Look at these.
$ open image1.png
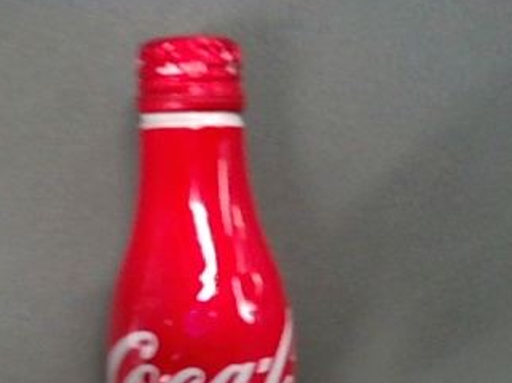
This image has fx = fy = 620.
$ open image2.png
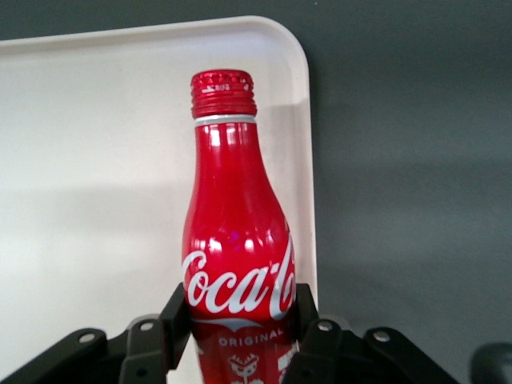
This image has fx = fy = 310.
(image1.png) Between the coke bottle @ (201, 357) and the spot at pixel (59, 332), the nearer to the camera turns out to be the coke bottle @ (201, 357).
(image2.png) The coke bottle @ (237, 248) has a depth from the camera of 11.5 cm.
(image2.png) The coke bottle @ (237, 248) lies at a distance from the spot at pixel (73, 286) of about 17.6 cm.
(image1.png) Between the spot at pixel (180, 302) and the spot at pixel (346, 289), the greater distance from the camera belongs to the spot at pixel (346, 289).
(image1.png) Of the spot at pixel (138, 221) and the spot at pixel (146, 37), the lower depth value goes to the spot at pixel (138, 221).
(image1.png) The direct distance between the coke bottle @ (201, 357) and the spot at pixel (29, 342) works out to 7.5 cm.
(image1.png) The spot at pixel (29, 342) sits 18.5 cm from the camera.
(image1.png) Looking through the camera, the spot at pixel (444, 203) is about 20.5 cm away.
